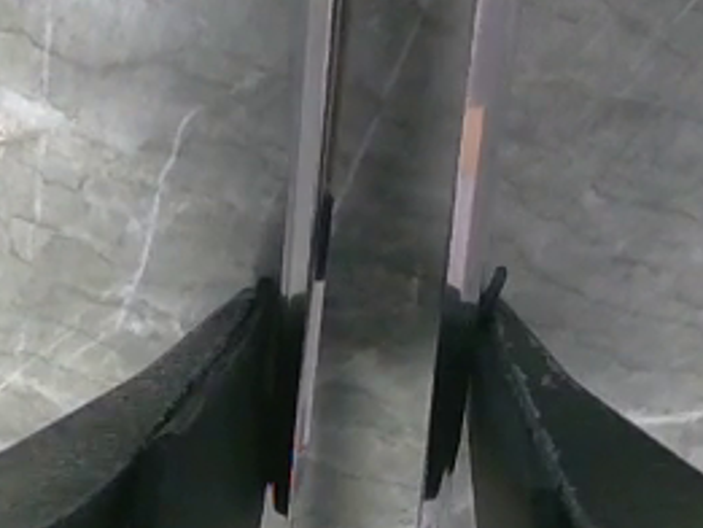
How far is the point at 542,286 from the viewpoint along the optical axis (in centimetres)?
14.8

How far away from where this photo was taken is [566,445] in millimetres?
91

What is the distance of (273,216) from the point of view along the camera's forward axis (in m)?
0.144

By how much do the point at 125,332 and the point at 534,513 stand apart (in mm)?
95

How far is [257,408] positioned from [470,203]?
1.52 inches

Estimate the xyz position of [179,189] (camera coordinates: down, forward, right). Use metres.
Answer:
(-0.010, 0.143, -0.023)

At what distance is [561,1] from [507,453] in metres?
0.059

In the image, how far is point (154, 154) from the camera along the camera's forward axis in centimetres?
14.0

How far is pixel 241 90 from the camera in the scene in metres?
0.133

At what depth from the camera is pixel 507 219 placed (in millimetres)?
142

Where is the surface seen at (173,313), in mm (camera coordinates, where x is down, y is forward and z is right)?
(7, 155, -25)

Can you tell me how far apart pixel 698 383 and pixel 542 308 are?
2.8cm

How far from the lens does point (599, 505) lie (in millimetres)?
77

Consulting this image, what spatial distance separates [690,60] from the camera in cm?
12.6

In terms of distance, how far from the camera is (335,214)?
14.3cm

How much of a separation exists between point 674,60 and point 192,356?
67 mm

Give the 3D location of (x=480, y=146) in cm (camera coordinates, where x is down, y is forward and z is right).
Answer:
(-1.5, 13.6, 1.7)
